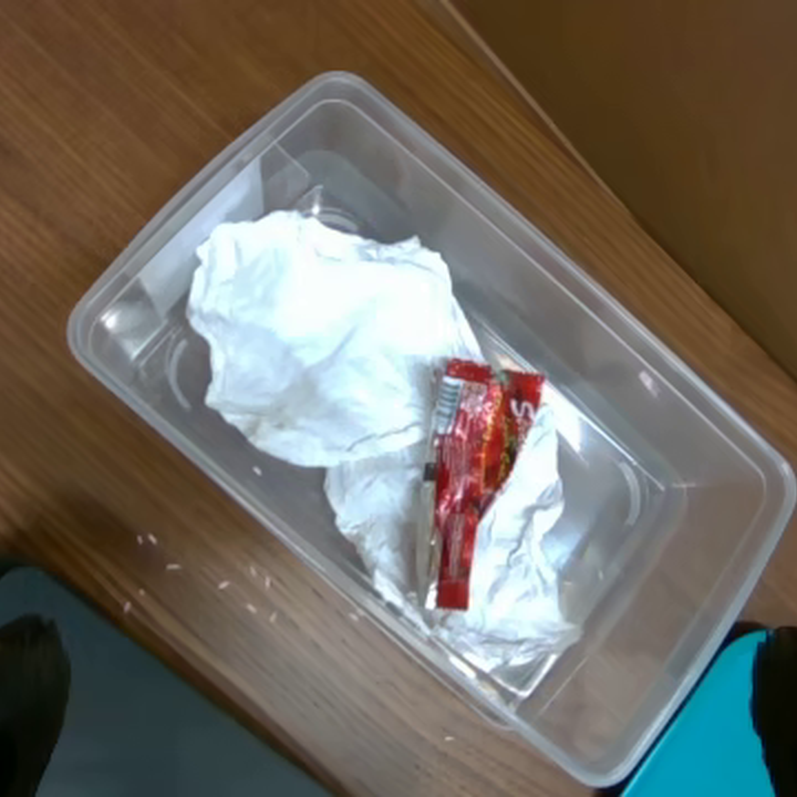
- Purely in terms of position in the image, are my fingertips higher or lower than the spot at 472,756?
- In the image, the fingertips appear higher than the spot at 472,756.
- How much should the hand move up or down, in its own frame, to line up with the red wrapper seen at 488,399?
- It's 4.1in down in the gripper's frame.
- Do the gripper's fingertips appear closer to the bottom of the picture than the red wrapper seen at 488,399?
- Yes.
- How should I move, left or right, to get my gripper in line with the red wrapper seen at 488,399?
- The red wrapper seen at 488,399? right.
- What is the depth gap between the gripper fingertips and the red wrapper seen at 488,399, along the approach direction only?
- That'd be 11.4in.
